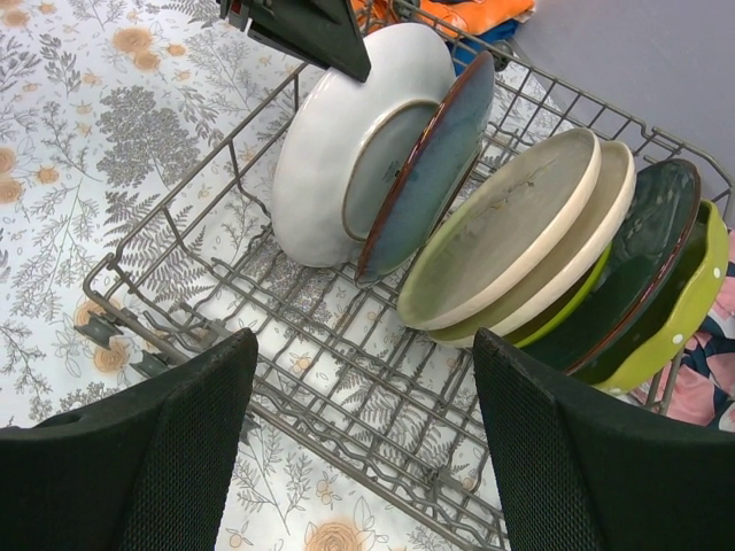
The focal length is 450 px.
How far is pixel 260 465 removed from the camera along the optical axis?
14.73 inches

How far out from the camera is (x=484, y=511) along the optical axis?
0.376 metres

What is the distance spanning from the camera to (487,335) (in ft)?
0.441

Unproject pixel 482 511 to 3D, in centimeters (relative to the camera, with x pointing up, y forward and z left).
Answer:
(-19.4, 37.5, -9.6)

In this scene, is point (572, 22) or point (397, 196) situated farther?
point (572, 22)

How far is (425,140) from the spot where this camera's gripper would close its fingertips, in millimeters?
168

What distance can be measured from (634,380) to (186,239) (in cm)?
40.4

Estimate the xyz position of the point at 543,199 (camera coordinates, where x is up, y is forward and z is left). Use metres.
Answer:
(0.059, 0.329, -0.128)

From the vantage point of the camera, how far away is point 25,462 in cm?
5.0

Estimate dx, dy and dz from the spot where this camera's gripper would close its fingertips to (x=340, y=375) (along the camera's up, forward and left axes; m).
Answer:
(-0.068, 0.261, 0.024)

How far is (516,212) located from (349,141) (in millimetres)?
142

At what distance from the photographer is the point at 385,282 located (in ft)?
1.492

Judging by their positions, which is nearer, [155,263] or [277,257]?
[155,263]

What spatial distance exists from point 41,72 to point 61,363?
0.356m

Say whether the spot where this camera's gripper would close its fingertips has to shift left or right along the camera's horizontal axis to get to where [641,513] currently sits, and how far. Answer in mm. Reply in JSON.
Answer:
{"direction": "right", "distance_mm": 38}

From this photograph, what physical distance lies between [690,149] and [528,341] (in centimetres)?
32.0

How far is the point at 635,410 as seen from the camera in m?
0.080

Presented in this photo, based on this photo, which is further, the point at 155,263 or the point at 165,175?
the point at 165,175

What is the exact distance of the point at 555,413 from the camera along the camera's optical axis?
0.083 metres

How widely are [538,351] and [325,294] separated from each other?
21.0 cm

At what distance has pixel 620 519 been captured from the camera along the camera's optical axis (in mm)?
64

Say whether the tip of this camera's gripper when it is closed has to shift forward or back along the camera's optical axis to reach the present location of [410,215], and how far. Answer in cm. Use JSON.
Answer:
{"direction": "forward", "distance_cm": 15.9}

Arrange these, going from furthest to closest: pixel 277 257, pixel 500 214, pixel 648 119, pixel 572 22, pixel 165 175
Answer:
pixel 572 22
pixel 648 119
pixel 165 175
pixel 277 257
pixel 500 214

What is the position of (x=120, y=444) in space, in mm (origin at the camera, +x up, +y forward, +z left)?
(-25, 68, 38)

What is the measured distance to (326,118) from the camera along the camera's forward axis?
29.5cm

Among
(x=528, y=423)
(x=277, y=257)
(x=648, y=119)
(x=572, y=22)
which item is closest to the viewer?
(x=528, y=423)

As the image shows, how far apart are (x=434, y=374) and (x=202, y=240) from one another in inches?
10.40
